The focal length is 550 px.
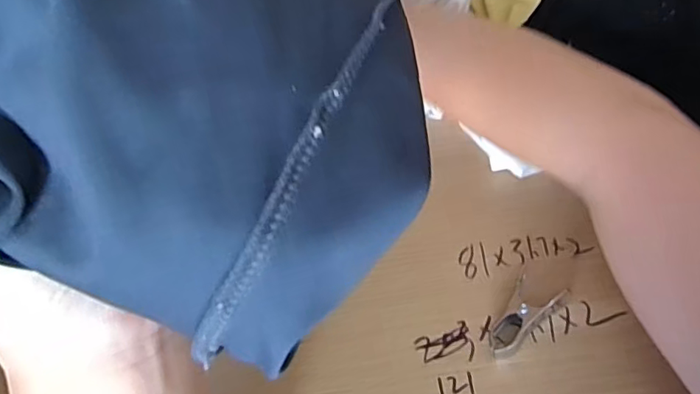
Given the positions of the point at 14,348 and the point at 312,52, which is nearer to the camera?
the point at 312,52

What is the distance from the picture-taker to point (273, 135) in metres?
0.108

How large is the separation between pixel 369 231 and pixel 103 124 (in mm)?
51

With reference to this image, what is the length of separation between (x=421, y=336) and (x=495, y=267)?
2.31 inches

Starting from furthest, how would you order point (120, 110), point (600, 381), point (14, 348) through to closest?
point (600, 381)
point (14, 348)
point (120, 110)

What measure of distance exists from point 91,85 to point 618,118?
0.684ft

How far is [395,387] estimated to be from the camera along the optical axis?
0.881 ft

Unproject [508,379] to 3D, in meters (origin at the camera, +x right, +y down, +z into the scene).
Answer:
(0.076, 0.088, 0.260)

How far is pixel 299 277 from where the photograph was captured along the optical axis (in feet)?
0.361

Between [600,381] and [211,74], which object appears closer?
[211,74]

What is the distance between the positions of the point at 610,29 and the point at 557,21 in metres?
0.035

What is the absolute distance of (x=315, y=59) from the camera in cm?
11.5

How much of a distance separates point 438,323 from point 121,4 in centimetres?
22.9

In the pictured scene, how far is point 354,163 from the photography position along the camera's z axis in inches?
4.36

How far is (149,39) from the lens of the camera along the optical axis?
10.4cm

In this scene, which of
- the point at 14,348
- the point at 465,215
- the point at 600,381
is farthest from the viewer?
the point at 465,215

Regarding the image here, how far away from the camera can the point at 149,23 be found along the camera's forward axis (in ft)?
0.341

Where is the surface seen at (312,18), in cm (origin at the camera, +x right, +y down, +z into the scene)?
(-0.8, -3.9, 11.8)

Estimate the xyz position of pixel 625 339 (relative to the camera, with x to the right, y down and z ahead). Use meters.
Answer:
(0.136, 0.071, 0.258)

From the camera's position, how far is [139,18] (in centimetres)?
10.4

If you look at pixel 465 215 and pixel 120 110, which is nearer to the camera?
pixel 120 110

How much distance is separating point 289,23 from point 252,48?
11 mm

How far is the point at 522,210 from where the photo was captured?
0.330 metres
